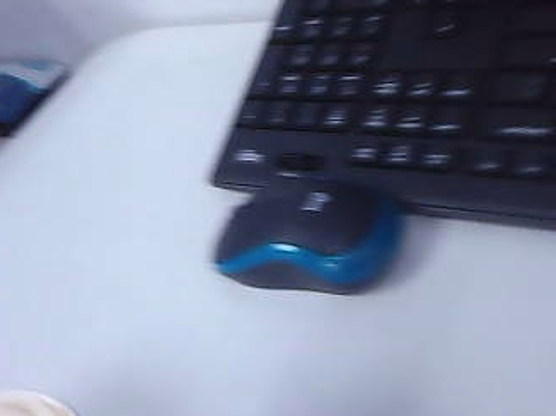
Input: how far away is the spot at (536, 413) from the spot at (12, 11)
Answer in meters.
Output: Roughly 0.583m in a straight line.
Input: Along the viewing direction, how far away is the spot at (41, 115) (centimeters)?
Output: That's 59.0cm.
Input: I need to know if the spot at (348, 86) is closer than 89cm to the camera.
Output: Yes.
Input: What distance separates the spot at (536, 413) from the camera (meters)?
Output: I'd estimate 0.283m.
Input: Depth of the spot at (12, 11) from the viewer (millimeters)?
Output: Estimated at 694mm.
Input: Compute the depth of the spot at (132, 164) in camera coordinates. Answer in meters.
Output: 0.503m, roughly.
